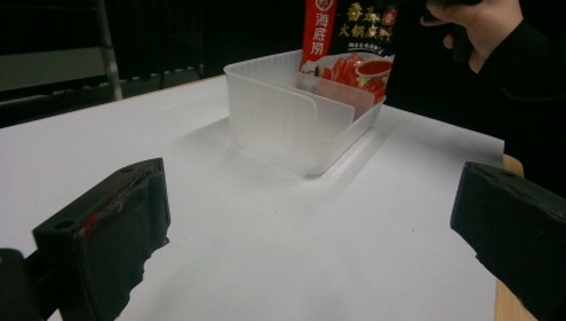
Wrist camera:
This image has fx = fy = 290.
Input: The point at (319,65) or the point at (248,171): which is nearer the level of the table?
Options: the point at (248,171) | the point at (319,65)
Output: the point at (248,171)
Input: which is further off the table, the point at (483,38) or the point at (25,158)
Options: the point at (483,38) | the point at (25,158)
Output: the point at (483,38)
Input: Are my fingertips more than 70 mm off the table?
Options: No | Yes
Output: Yes
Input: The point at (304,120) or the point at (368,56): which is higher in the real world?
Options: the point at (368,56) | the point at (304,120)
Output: the point at (368,56)
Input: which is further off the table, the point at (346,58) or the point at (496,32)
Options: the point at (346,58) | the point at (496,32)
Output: the point at (496,32)
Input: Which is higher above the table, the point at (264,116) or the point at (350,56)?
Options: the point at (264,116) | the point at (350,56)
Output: the point at (350,56)
